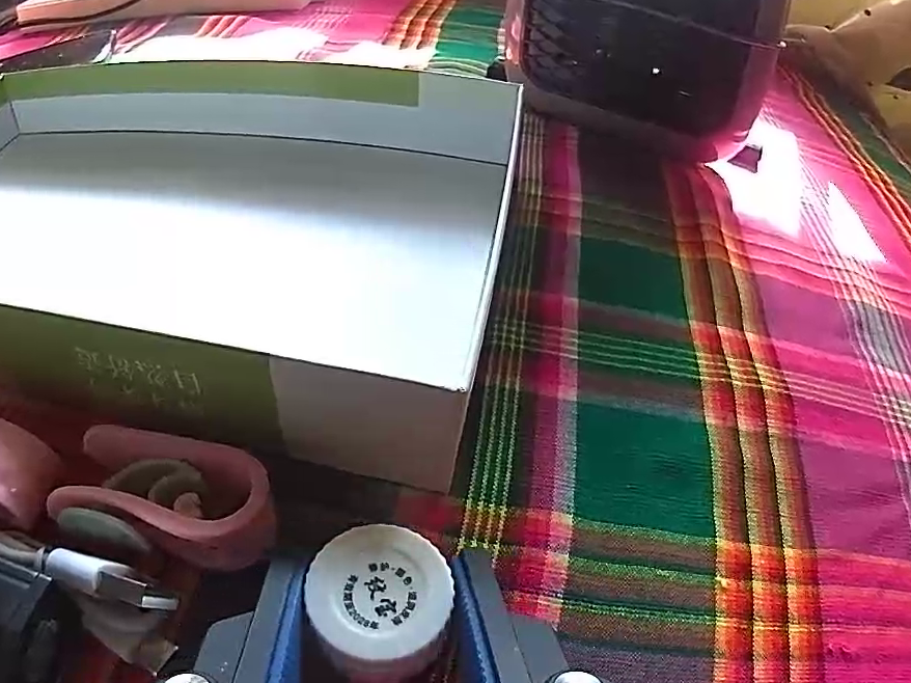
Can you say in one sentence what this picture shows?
My gripper is holding a round white-topped container above a colorful plaid cloth, with an open, empty box nearby.
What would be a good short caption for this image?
Gripper holding a white-topped container beside an open box
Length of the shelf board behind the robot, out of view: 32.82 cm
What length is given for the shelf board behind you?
The shelf board's length is given as 32.82 cm.
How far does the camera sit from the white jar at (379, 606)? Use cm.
Around 10.7 cm.
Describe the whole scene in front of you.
A bright plaid cloth in pink, green, orange and yellow covers the surface, and an open white and green box sits on it to the left. My gripper's jaws hold a container with a round white top printed with dark characters. A pink looped object and a white cable with a USB plug lie at the lower left, and a dark rounded object stands at the back.
